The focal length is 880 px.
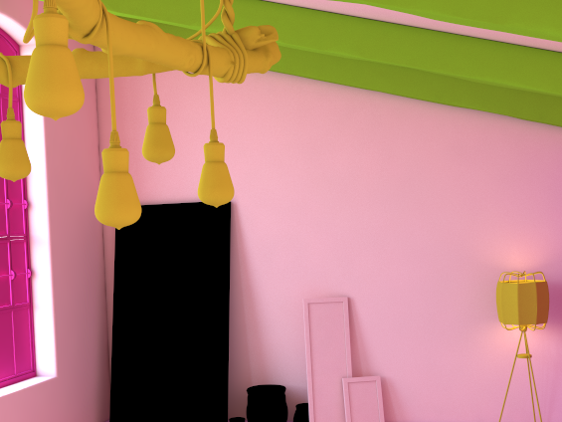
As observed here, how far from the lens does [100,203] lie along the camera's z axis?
1.91 meters

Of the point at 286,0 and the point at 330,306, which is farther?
the point at 330,306

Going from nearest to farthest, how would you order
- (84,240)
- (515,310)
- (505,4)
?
(505,4)
(515,310)
(84,240)

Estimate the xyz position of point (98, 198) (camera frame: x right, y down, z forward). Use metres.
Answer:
(-0.40, -0.03, 1.92)

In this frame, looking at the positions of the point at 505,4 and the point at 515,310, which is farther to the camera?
the point at 515,310

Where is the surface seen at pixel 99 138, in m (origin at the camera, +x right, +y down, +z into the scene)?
(-1.77, -0.70, 8.69)

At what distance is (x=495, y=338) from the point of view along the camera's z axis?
7.73m

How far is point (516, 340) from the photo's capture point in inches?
302

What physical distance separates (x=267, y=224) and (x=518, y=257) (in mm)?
2296

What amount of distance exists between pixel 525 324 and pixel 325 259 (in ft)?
6.19

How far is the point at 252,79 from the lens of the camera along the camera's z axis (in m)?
8.30

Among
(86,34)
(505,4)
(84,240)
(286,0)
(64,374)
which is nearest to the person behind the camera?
(86,34)

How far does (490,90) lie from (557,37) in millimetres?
3536

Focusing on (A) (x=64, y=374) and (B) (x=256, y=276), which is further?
(B) (x=256, y=276)

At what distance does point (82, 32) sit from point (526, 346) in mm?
6191

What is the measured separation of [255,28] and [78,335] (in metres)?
5.89

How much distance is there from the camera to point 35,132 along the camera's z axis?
7.70 meters

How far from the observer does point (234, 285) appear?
328 inches

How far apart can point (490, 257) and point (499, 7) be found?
3.92m

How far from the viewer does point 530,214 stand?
7.67m

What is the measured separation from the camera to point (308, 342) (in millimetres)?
7930

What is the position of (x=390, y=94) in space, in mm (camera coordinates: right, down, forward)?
(979, -1041, 7975)

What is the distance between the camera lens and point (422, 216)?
7899mm
